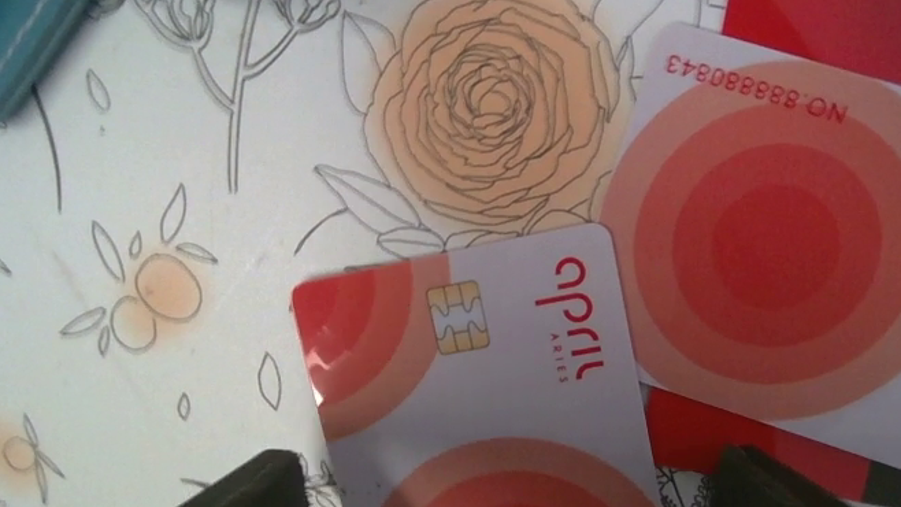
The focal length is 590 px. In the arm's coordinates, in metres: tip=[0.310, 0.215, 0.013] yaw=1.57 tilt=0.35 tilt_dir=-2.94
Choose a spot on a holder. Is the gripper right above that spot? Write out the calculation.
Holder: pixel (3, 33)
Going straight down, the gripper lands at: (518, 467)
Offset right in the picture ≈ -0.081 m
Offset up in the picture ≈ 0.073 m
Picture right, in the arm's axes = (cos(yaw), sin(yaw)) = (cos(1.57), sin(1.57)) = (0.001, 1.000)
Picture up, in the arm's axes = (-sin(yaw), cos(yaw)) = (-1.000, 0.001)
Move = offset right × picture right + offset up × picture up = -0.081 × (0.001, 1.000) + 0.073 × (-1.000, 0.001) = (-0.073, -0.081) m
Goal = tip + move = (0.310, 0.215) + (-0.073, -0.081) = (0.237, 0.134) m
Length of the move = √((-0.073)² + (-0.081)²) = 0.109 m
Lined up (within 0.02 m)? 0.109 ≥ 0.02, so no
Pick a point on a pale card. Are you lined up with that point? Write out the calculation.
Pale card: pixel (496, 361)
Going straight down, the gripper lands at: (518, 467)
Offset right in the picture ≈ -0.003 m
Offset up in the picture ≈ 0.019 m
Picture right, in the arm's axes = (cos(yaw), sin(yaw)) = (cos(1.57), sin(1.57)) = (0.001, 1.000)
Picture up, in the arm's axes = (-sin(yaw), cos(yaw)) = (-1.000, 0.001)
Move = offset right × picture right + offset up × picture up = -0.003 × (0.001, 1.000) + 0.019 × (-1.000, 0.001) = (-0.019, -0.003) m
Goal = tip + move = (0.310, 0.215) + (-0.019, -0.003) = (0.291, 0.212) m
Length of the move = √((-0.019)² + (-0.003)²) = 0.019 m
Lined up (within 0.02 m)? 0.019 < 0.02, so yes
